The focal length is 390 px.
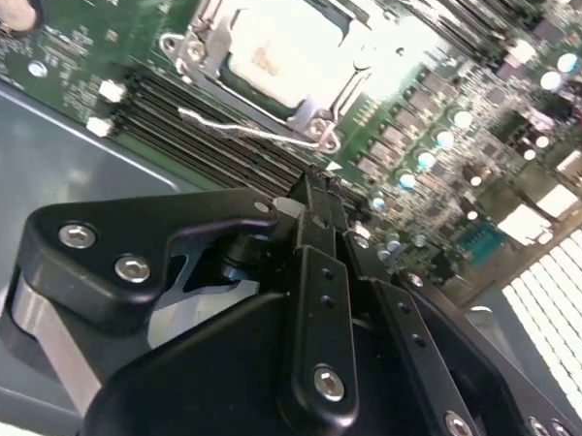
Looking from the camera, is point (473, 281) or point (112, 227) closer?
point (112, 227)

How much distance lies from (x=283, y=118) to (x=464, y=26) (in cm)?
9.3

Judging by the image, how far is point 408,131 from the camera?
200mm

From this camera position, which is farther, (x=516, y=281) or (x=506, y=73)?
(x=516, y=281)

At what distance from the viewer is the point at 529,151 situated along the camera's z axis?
193 millimetres

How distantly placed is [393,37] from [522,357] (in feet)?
0.531

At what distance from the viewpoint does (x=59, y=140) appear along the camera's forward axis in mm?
197

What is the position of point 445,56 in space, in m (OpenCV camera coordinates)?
(0.073, -0.076, 0.181)

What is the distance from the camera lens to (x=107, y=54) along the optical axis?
0.608 ft

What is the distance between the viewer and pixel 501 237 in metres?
0.221

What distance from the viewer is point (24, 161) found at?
0.205m

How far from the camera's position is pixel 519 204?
0.632 feet

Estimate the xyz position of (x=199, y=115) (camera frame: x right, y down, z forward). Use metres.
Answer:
(-0.047, -0.053, 0.198)

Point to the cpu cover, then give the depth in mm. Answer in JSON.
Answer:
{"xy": [322, 91], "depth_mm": 185}

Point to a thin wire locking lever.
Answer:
[257,131]

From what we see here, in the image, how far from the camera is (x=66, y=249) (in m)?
0.066

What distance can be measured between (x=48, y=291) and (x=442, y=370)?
0.076m

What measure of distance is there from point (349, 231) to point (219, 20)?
4.47 inches

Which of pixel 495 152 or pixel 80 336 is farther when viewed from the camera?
pixel 495 152
